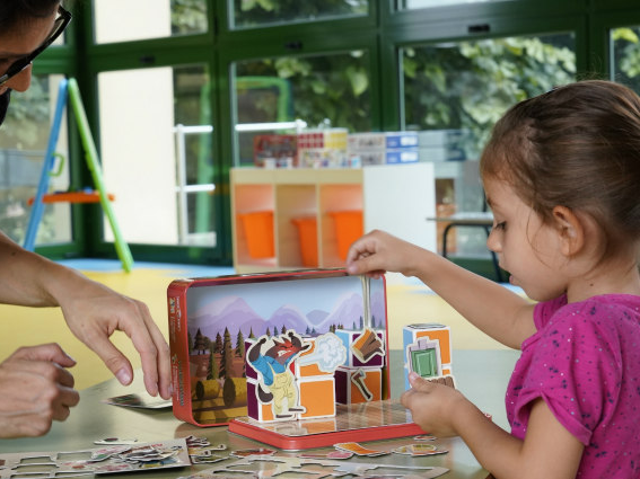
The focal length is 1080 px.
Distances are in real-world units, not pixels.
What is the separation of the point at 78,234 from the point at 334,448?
7.55 metres

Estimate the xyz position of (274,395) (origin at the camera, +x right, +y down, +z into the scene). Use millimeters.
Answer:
(-54, 187, 1299)

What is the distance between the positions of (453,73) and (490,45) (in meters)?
0.29

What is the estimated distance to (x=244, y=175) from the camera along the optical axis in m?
7.07

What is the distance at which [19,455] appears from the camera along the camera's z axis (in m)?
1.21

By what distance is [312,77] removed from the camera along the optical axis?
7.25m

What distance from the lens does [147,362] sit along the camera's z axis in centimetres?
132

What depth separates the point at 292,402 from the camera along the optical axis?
1304 millimetres

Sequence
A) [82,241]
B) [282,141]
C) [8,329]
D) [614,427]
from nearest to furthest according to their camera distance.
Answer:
1. [614,427]
2. [8,329]
3. [282,141]
4. [82,241]

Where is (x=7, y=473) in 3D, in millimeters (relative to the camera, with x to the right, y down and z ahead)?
(-332, 249, 1138)

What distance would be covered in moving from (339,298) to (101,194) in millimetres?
5840

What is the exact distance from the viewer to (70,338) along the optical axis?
15.7ft

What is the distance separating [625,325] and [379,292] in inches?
15.8

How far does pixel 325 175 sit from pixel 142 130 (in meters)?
2.16

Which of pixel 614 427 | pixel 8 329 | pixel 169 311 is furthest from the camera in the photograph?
pixel 8 329

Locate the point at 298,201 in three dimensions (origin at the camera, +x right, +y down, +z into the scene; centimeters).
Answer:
(-14, -25, 706)

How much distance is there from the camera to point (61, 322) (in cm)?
532

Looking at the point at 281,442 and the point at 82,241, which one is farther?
the point at 82,241

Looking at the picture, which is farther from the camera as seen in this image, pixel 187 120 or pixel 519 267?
pixel 187 120

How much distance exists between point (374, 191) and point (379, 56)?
41.0 inches

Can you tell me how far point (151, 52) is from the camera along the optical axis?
8.02m

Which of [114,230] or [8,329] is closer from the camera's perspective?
[8,329]

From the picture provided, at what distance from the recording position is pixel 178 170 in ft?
26.1
